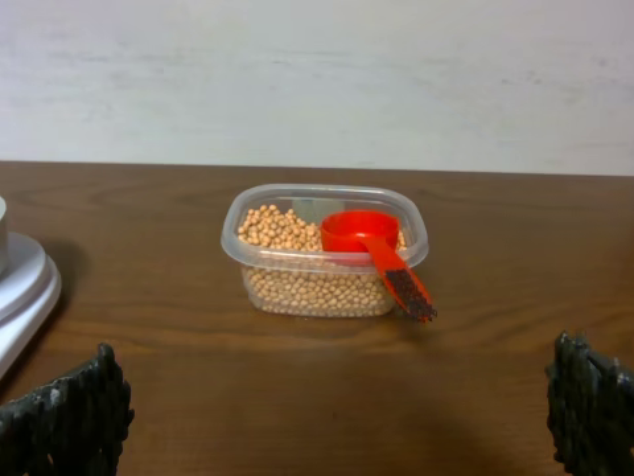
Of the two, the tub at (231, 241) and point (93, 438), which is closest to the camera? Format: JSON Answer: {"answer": "point (93, 438)"}
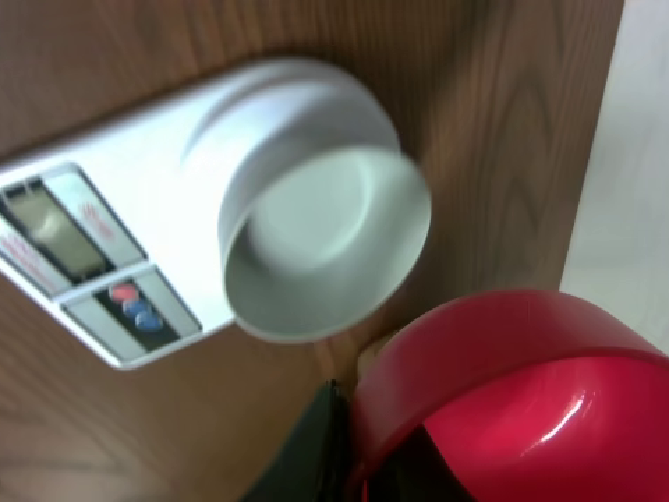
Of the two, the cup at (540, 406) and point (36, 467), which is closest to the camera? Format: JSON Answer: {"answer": "cup at (540, 406)"}
